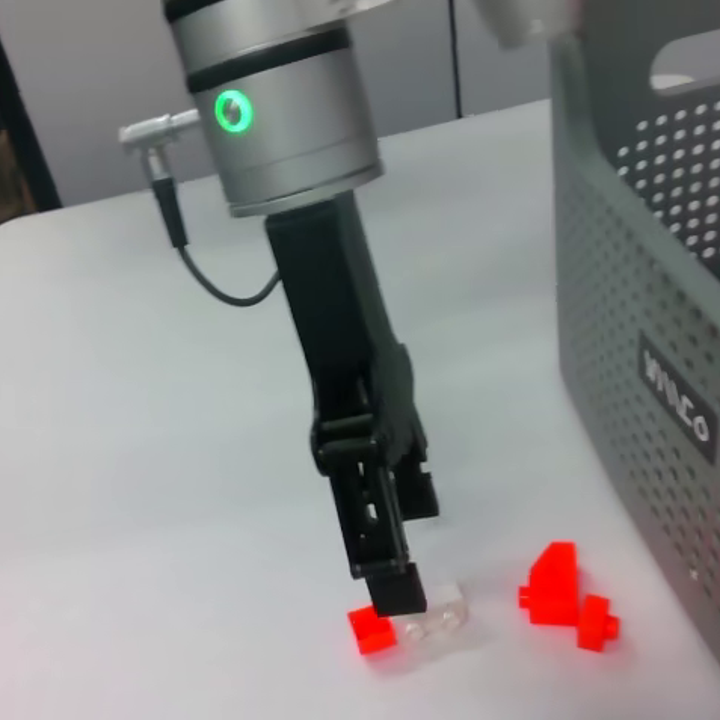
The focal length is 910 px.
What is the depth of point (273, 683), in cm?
37.6
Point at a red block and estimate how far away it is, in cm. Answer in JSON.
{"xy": [551, 598], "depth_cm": 36.9}
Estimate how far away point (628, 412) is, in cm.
36.6
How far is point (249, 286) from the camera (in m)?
0.615
